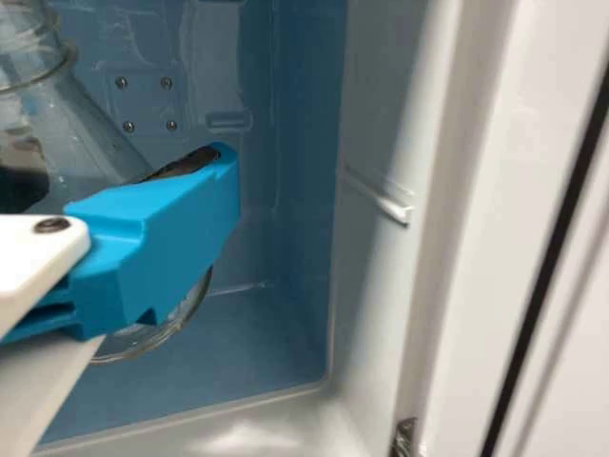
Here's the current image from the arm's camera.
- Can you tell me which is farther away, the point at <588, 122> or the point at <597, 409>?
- the point at <597, 409>
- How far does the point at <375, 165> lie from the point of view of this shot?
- 191 mm
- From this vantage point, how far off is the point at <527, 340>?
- 157 mm
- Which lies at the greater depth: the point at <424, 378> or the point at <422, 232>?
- the point at <424, 378>
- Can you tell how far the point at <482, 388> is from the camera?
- 176 mm
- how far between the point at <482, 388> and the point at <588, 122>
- 112 mm
